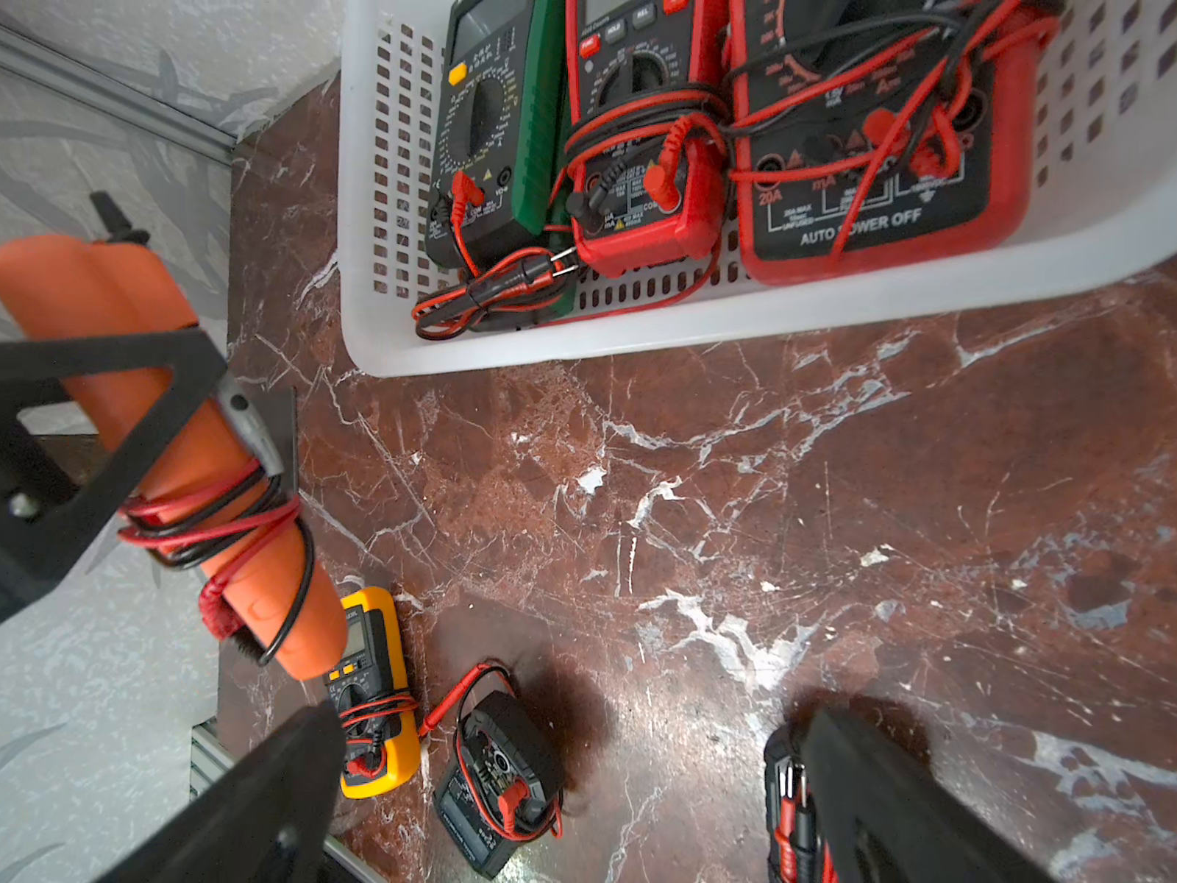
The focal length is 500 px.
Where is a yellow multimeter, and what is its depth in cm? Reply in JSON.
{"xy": [368, 685], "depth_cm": 39.0}
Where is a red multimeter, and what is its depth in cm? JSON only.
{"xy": [643, 47], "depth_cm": 23.9}
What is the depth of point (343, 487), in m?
0.477
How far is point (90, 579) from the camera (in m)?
0.581
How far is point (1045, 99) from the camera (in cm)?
17.4
